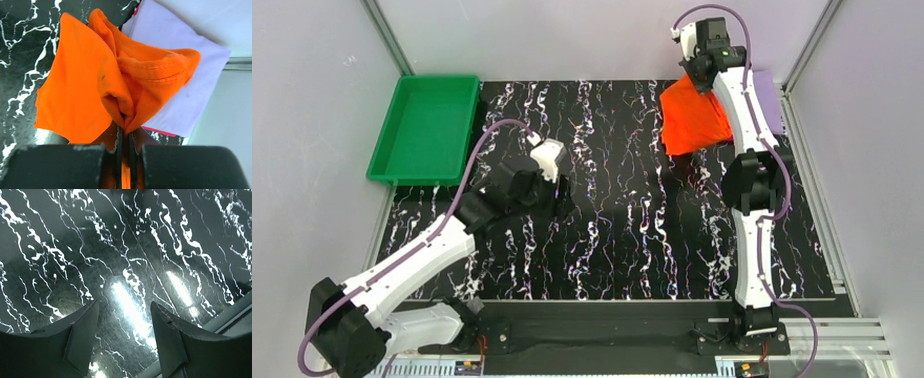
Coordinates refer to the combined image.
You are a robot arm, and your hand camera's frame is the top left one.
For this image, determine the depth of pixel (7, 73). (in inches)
9.6 in
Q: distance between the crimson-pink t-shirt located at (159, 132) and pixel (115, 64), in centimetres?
27.4 cm
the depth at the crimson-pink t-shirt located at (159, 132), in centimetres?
35.5 cm
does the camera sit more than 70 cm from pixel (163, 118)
no
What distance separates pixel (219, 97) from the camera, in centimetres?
43.9 cm
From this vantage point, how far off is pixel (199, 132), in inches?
18.2 in
